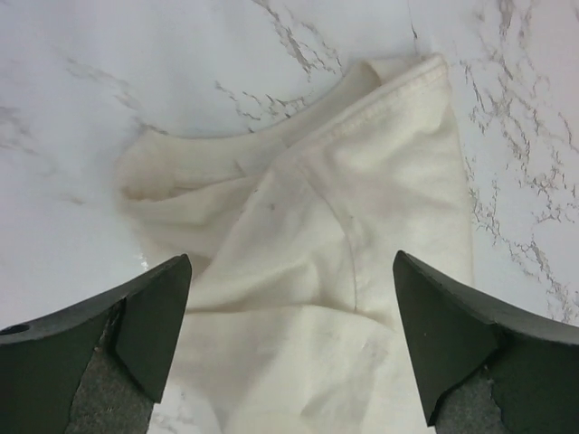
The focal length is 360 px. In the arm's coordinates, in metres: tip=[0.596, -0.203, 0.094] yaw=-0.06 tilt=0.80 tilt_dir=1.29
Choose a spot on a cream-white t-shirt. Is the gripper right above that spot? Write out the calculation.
Cream-white t-shirt: at (362, 235)
Going straight down, the gripper lands at: (264, 236)
Offset right in the image ≈ 0.066 m
Offset up in the image ≈ -0.002 m
Image right, in the arm's axes = (cos(yaw), sin(yaw)) = (cos(-0.06), sin(-0.06)) = (0.998, -0.060)
Image up, in the arm's axes = (-sin(yaw), cos(yaw)) = (0.060, 0.998)
Move = offset right * image right + offset up * image up = 0.066 * (0.998, -0.060) + (-0.002) * (0.060, 0.998) = (0.066, -0.006) m
New position = tip + move = (0.596, -0.203) + (0.066, -0.006) = (0.662, -0.209) m
Distance to move = sqrt(0.066^2 + (-0.006)^2) = 0.066 m
Lined up (within 0.02 m)? 0.066 >= 0.02, so no
